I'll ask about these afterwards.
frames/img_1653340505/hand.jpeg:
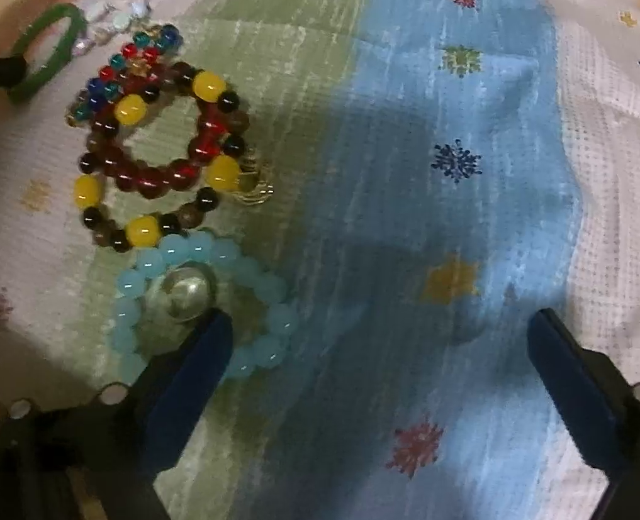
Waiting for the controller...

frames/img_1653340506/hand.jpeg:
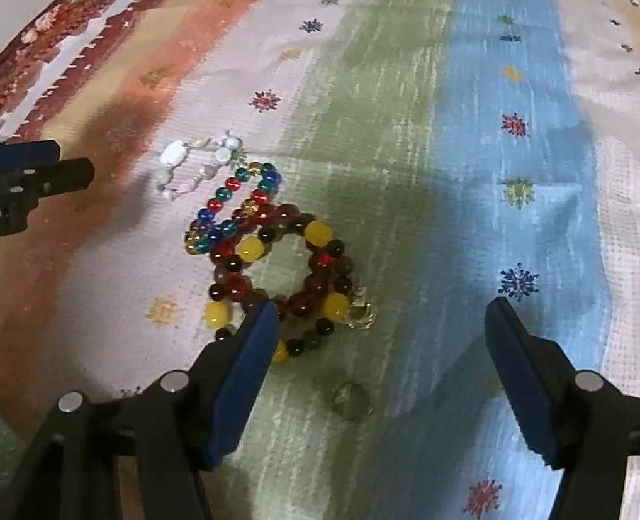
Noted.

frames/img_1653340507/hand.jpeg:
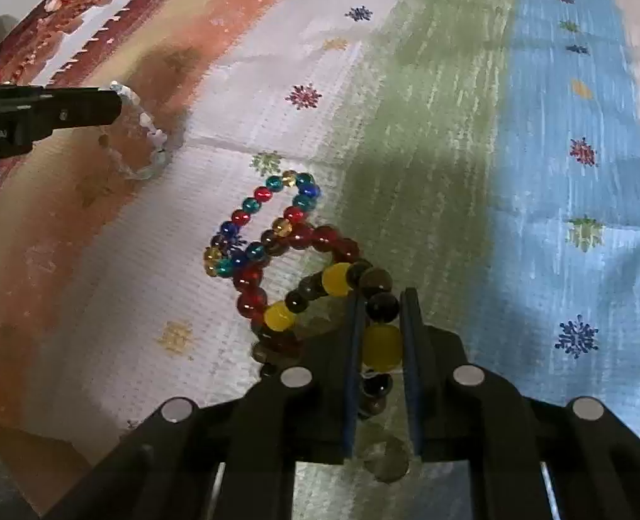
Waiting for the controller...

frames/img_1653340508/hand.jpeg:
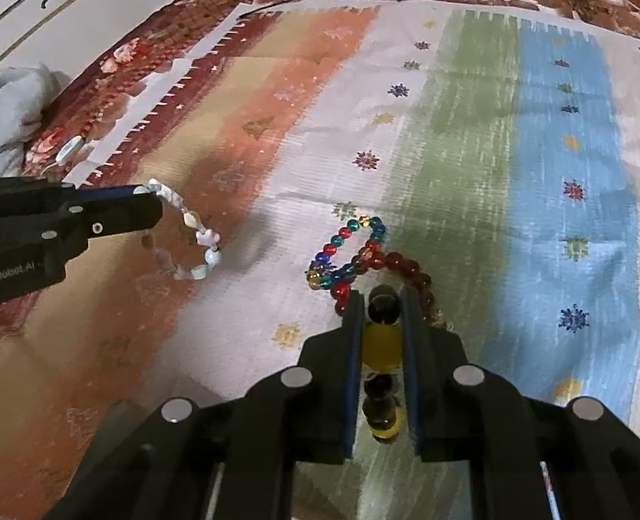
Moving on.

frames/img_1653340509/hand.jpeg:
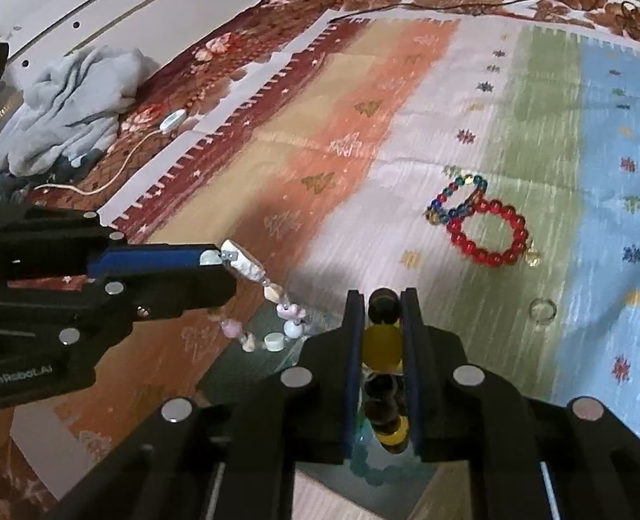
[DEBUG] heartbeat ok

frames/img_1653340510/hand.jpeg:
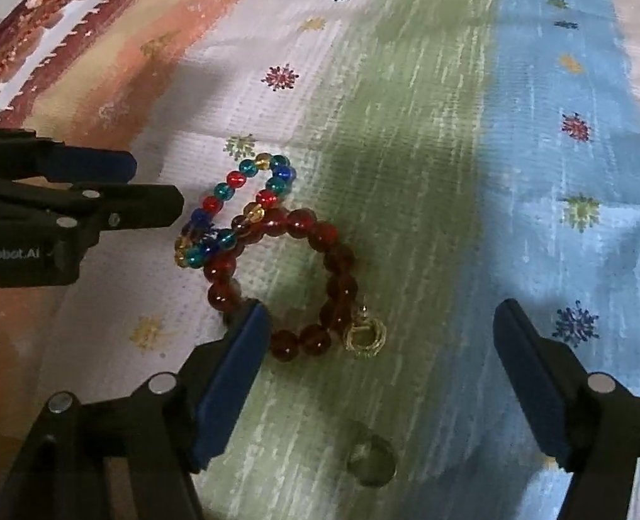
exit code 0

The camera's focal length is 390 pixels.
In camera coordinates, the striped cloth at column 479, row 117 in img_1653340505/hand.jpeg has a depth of 15.7 centimetres.
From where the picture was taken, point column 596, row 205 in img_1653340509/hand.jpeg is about 29.5 centimetres away.
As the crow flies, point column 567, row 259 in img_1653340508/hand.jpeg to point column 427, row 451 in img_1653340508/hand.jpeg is 24.4 centimetres.
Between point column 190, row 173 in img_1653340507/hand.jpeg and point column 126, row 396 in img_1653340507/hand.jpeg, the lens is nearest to point column 126, row 396 in img_1653340507/hand.jpeg.
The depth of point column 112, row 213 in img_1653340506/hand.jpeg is 25.8 centimetres.
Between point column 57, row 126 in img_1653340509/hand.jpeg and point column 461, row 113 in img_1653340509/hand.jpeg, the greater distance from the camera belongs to point column 57, row 126 in img_1653340509/hand.jpeg.
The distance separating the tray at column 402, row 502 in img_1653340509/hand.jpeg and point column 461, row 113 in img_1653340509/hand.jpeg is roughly 41.5 centimetres.
